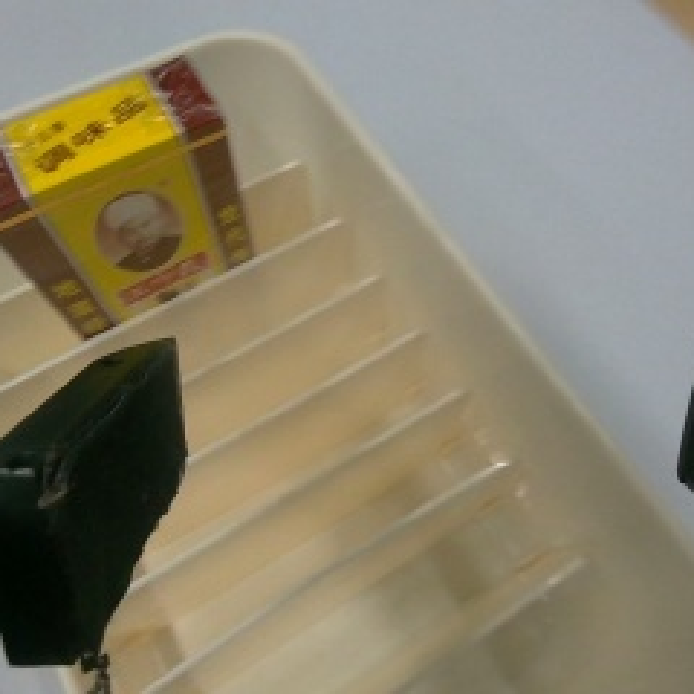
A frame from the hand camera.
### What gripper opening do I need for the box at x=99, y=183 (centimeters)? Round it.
It's about 6 cm across.

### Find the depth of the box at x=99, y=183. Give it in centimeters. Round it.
I'd estimate 14 cm.

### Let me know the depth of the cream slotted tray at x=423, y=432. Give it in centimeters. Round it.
19 cm.

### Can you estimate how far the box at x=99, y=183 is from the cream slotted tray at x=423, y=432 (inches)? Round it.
Around 4 in.

